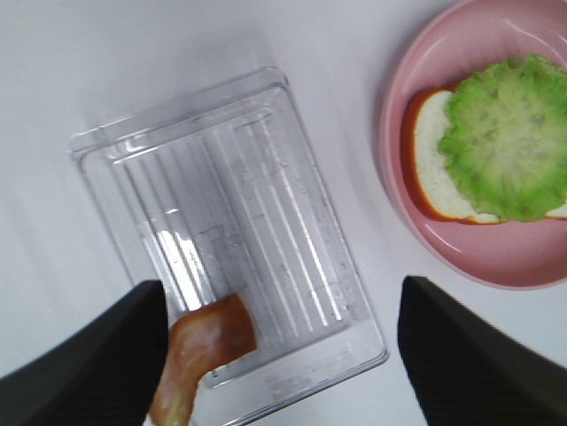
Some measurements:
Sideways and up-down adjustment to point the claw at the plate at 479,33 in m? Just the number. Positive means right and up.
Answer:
[0.147, 0.067]
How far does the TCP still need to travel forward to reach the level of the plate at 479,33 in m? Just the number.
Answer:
0.238
